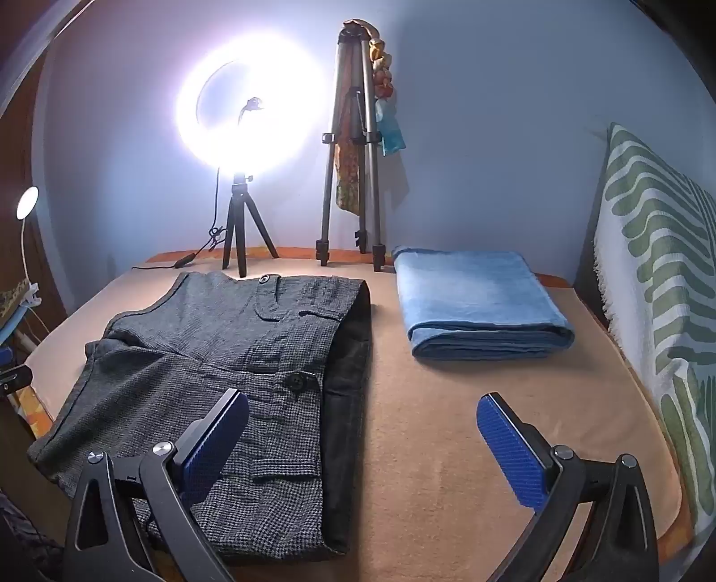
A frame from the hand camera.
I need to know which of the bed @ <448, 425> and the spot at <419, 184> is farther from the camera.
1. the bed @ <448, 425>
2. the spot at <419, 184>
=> 2
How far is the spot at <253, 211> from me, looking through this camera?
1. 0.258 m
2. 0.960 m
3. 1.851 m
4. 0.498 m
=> 4
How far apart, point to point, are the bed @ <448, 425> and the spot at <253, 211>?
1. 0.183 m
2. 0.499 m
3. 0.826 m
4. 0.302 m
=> 2
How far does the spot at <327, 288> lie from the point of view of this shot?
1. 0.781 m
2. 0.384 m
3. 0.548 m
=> 2
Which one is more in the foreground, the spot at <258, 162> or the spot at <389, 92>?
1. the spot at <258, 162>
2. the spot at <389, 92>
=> 2
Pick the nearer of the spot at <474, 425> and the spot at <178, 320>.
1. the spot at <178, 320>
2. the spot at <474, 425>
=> 2
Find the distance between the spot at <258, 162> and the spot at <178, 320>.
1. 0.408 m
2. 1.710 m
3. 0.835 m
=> 1
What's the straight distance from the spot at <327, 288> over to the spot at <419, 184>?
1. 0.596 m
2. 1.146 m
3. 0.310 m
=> 3
